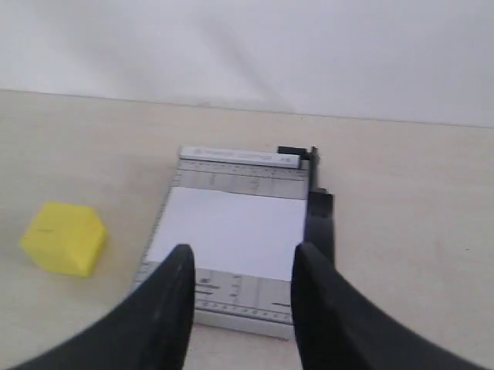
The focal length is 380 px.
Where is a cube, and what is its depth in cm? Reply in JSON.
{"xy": [63, 237], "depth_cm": 42.5}
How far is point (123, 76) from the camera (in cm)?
64.8
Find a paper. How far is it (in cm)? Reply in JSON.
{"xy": [228, 231], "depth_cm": 43.7}
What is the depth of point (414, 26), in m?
0.48
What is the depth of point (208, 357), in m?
0.39
